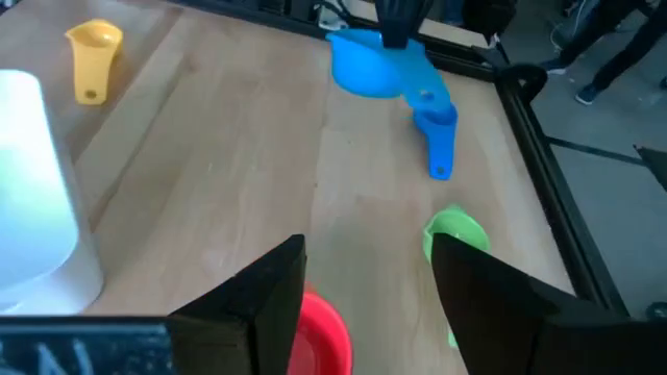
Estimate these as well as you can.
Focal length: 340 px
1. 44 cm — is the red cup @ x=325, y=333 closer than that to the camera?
yes
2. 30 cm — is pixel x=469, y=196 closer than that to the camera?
no
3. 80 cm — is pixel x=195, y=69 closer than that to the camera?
yes
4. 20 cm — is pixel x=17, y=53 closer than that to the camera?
no
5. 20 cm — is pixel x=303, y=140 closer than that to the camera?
no
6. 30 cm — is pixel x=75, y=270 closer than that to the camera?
yes
